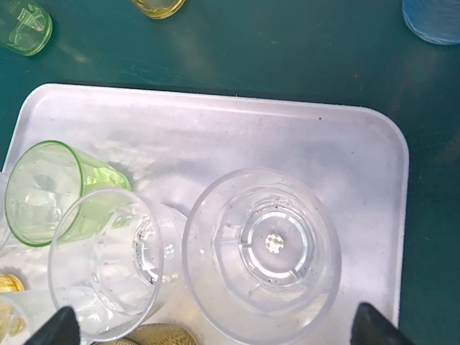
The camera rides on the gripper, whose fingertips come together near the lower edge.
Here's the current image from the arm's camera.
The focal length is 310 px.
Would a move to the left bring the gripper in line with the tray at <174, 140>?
yes
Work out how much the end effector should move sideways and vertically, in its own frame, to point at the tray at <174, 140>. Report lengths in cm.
3.2 cm left / 3.5 cm down
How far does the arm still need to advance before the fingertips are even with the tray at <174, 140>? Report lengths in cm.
20.6 cm
